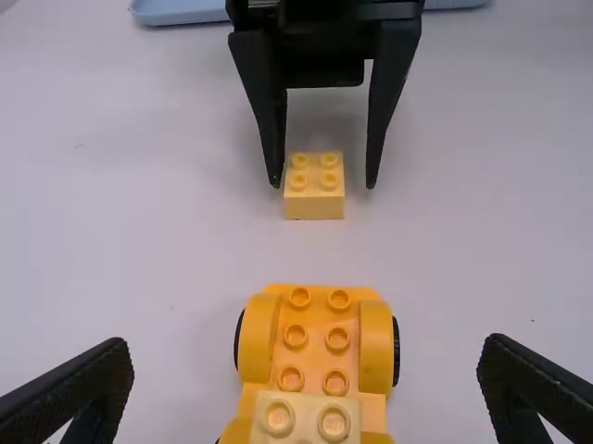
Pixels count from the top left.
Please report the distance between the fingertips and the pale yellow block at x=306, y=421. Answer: 2.7 cm.
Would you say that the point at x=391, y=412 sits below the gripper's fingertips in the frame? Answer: Yes.
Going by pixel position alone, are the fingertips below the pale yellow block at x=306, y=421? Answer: No.
